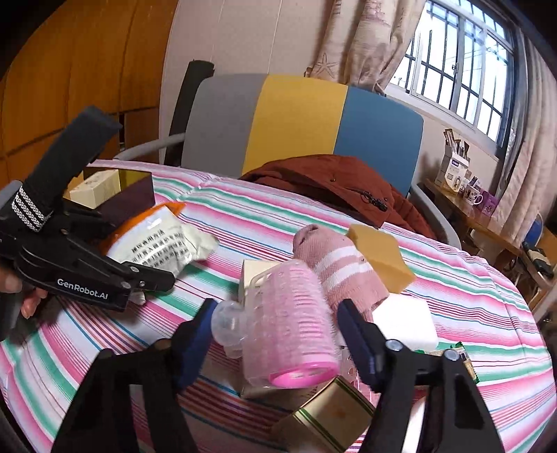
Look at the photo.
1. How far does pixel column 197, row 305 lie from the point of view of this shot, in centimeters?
18.1 cm
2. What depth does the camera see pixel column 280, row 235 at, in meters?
0.295 m
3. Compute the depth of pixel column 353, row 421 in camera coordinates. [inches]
2.4 in
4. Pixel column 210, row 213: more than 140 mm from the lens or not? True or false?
true
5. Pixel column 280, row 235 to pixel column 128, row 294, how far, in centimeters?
21.7 cm
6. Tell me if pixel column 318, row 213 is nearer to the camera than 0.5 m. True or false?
true
